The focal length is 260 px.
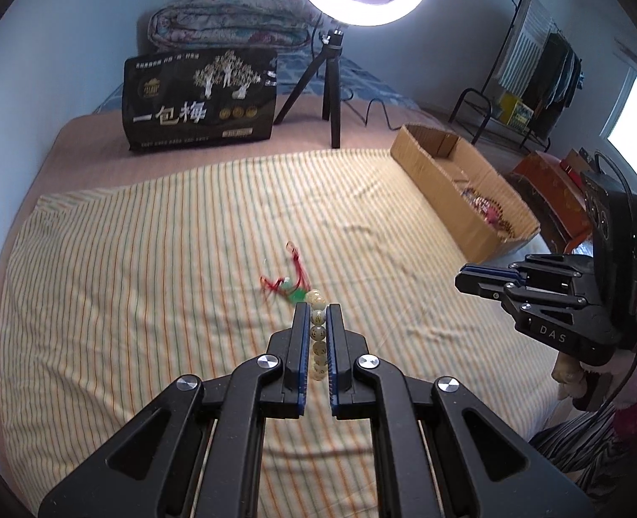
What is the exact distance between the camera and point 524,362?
9.33 inches

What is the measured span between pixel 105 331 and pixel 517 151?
316.5cm

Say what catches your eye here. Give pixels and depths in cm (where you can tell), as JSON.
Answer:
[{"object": "clothes rack", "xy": [534, 76]}, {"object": "striped cloth", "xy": [147, 274], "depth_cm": 20.9}, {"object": "folded quilt", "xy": [231, 26]}, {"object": "black printed bag", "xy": [201, 102], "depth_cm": 29.4}, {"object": "cream bead bracelet", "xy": [318, 333]}, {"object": "red cord", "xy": [292, 285]}]

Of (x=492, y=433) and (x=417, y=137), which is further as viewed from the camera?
(x=417, y=137)

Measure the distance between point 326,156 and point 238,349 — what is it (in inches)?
11.96

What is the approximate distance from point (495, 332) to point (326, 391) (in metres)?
0.219

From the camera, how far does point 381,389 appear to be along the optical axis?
0.063m

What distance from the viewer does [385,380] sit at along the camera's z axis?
0.216 ft

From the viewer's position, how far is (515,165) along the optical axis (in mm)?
1662

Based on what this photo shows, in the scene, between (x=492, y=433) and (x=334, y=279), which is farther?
(x=334, y=279)

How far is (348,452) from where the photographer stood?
164mm

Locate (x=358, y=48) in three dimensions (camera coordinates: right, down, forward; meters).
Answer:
(0.281, -1.415, 1.312)

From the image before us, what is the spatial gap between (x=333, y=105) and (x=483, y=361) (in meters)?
0.420

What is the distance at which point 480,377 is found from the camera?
219 millimetres

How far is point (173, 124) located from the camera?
29.3 centimetres

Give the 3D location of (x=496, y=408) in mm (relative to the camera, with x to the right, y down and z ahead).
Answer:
(194, 167, 199)

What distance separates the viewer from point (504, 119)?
5.154 feet
